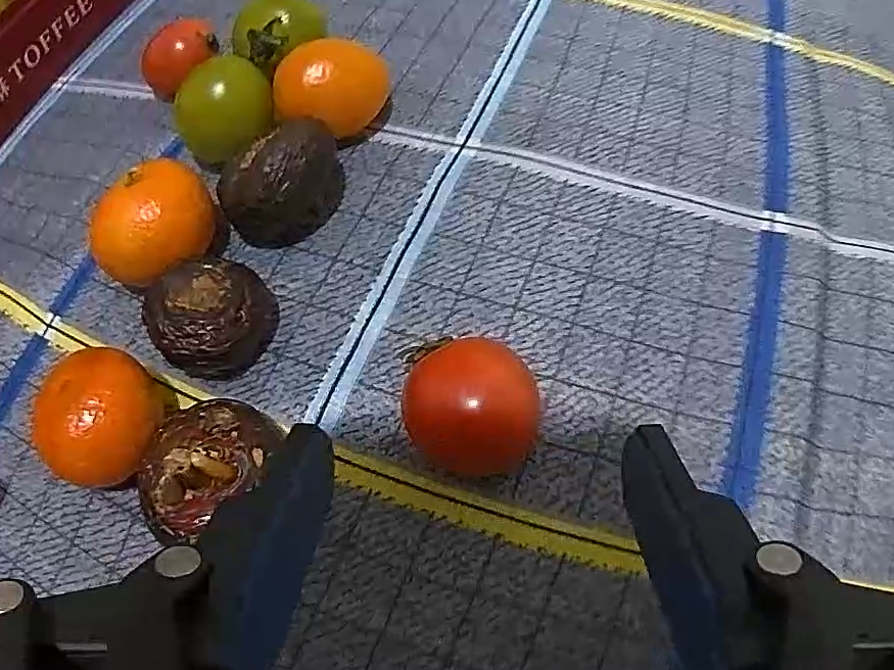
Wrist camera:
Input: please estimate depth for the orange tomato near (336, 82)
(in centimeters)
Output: 18.8 centimeters
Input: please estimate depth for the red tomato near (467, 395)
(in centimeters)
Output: 13.0 centimeters
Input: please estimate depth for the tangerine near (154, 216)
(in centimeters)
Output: 15.7 centimeters
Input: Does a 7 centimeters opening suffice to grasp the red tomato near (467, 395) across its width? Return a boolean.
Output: true
